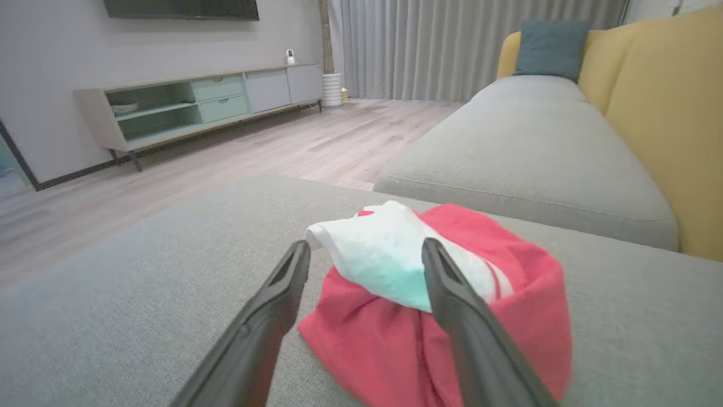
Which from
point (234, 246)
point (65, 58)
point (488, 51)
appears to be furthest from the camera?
point (488, 51)

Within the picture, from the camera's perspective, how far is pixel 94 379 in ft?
0.688

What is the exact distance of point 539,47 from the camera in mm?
2046

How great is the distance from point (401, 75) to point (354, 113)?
3.509 ft

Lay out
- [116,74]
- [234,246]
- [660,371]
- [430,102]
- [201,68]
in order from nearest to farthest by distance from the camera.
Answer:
[660,371], [234,246], [116,74], [201,68], [430,102]

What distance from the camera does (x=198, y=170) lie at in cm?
169.9

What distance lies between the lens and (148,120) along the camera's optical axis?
1902 mm

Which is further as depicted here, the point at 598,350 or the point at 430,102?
the point at 430,102

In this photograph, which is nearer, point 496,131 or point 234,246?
point 234,246

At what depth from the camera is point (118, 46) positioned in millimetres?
1759

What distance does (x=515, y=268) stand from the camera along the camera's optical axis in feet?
0.577

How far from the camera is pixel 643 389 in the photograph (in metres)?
0.164

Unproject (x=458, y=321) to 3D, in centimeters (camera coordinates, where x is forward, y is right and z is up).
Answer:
(7.7, 2.7, -2.6)

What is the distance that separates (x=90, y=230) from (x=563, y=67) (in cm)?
301.5

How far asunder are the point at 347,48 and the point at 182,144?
102.38 inches

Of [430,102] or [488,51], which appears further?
[430,102]

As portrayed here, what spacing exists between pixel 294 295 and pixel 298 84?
306.3cm

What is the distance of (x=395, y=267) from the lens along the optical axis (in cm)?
14.1

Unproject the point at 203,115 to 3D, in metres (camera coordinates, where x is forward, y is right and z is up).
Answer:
(2.014, -1.158, 0.816)

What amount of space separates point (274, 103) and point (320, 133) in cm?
60.9

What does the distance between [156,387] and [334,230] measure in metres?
0.189

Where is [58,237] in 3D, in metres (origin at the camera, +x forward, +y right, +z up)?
(1.113, -1.275, -0.044)

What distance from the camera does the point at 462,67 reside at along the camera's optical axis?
317.3cm
